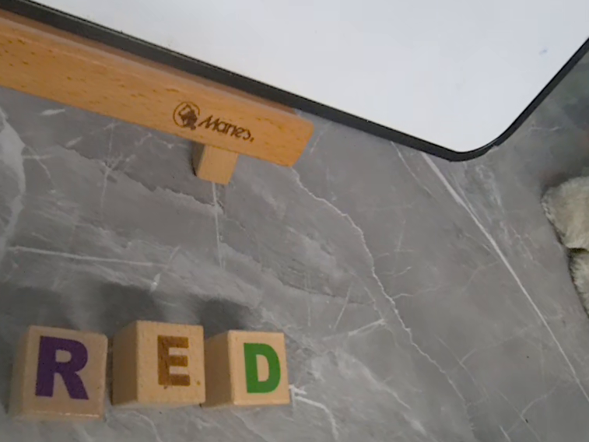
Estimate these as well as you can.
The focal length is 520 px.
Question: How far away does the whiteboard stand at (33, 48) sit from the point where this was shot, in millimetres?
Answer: About 170 mm from the camera.

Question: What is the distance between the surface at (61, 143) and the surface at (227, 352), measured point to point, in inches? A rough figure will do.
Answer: Estimated: 5 in.

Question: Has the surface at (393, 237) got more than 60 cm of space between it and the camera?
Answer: No.

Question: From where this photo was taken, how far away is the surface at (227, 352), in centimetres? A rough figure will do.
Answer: It's about 21 cm away.

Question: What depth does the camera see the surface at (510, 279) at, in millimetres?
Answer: Roughly 401 mm from the viewpoint.

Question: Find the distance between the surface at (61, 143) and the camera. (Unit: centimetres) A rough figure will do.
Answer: Close to 23 cm.

